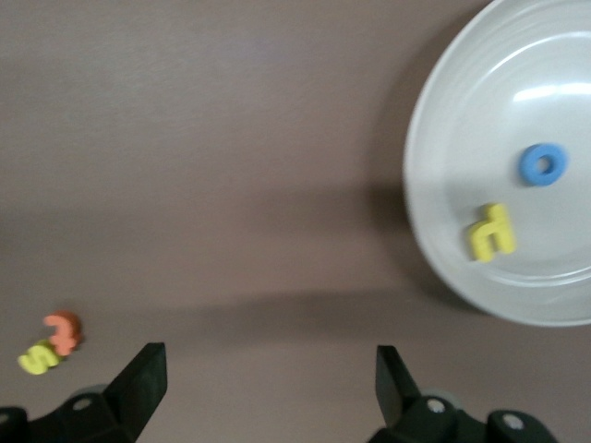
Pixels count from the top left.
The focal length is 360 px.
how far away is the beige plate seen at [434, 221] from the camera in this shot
I'd say 21.4 cm.
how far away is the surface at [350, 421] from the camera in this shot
I'd say 26.5 cm.
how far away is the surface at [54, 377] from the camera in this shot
I'd say 26.3 cm.
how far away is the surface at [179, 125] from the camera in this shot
I'd say 21.9 cm.
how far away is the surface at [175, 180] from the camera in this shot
I'd say 22.7 cm.
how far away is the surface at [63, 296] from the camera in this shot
I'd say 24.8 cm.
